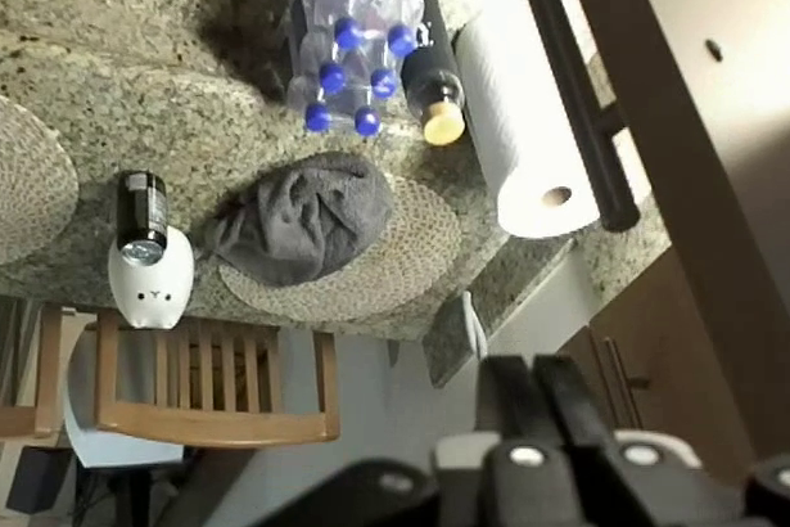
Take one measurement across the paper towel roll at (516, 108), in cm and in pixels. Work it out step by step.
True size ≈ 31.7 cm
Endpoints: (486, 8), (555, 237)
Apparent size = √((555 − 486)² + (237 − 8)²) = 239 px
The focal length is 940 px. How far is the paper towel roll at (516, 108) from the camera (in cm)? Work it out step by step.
Depth = focal length × true size / apparent size = 940 × 31.7 / 239 = 124.7 cm
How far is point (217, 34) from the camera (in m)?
1.213
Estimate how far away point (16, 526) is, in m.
3.445
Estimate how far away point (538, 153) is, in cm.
112.9
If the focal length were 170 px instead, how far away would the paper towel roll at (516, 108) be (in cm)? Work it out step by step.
Depth = focal length × true size / apparent size = 170 × 31.7 / 239 = 22.5 cm
